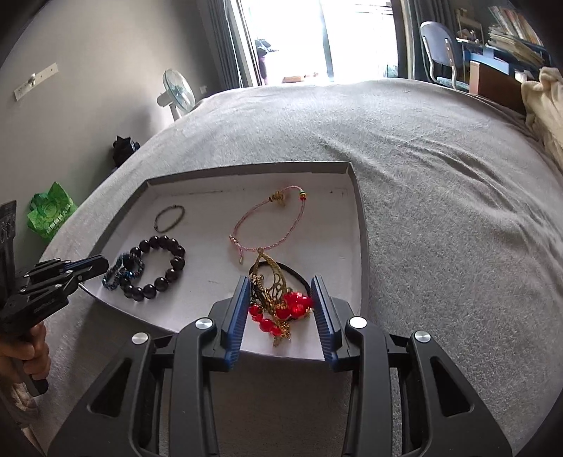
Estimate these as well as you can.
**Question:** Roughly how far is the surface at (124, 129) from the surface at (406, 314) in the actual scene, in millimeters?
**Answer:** 1797

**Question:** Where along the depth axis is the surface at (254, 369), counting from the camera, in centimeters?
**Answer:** 12.9

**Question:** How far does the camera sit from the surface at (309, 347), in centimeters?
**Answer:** 13.5

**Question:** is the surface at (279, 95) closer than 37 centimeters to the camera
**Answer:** No

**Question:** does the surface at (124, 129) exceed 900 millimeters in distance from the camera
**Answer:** Yes

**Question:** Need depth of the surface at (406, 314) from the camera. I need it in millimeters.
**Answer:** 133

